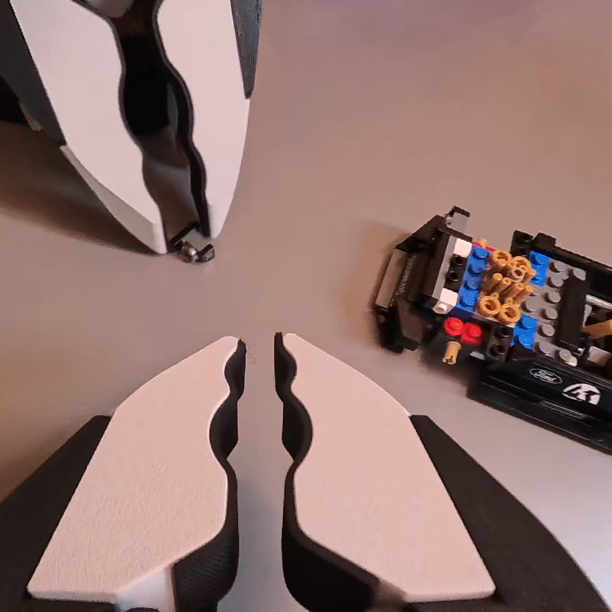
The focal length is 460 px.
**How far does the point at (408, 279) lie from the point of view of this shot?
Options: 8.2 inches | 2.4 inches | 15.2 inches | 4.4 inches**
8.2 inches

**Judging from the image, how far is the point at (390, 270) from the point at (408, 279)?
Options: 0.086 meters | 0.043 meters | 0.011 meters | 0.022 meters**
0.011 meters

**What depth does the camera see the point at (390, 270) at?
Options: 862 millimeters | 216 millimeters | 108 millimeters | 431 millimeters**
216 millimeters

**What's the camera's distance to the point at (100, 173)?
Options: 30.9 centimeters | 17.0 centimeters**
17.0 centimeters

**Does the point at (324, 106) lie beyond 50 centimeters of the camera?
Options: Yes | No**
No

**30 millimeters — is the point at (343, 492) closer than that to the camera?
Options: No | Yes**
No

